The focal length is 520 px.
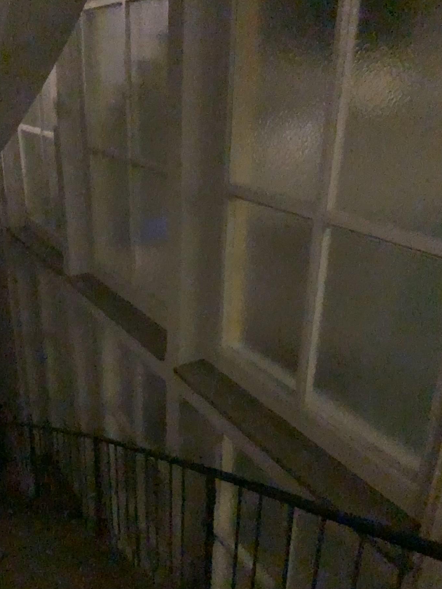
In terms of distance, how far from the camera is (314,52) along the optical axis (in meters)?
1.92

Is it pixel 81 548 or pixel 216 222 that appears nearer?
pixel 216 222

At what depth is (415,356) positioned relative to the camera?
5.88 feet

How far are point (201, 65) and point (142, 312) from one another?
1716 mm

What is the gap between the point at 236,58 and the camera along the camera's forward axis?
2307 mm

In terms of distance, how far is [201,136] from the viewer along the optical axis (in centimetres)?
249

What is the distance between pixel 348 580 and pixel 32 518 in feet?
10.5

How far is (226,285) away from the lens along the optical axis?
289cm

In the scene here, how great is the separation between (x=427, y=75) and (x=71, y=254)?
3251 mm

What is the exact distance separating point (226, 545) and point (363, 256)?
2044mm

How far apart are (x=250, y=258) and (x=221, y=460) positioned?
4.20ft

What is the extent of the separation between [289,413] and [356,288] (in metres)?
0.75

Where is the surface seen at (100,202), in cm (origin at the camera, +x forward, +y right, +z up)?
(385, -88, 68)

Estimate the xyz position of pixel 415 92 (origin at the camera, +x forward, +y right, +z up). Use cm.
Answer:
(164, 61, 63)

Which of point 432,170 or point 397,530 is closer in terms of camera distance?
point 432,170

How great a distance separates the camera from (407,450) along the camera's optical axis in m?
1.97

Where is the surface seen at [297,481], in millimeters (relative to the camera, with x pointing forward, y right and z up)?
(2148, 313, -770)

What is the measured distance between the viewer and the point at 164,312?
9.57 ft

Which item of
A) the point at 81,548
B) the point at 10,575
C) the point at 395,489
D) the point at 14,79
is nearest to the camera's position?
the point at 395,489

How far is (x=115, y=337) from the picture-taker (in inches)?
164

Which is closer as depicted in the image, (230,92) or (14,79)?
(230,92)

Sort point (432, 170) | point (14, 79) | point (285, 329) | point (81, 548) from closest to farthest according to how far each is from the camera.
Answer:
point (432, 170) → point (285, 329) → point (14, 79) → point (81, 548)

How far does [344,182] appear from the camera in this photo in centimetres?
193
